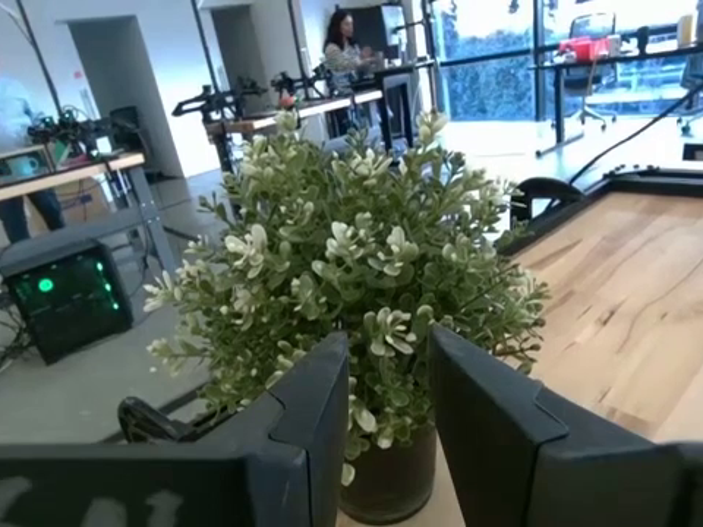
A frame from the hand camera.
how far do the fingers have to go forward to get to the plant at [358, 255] Close to 7 centimetres.
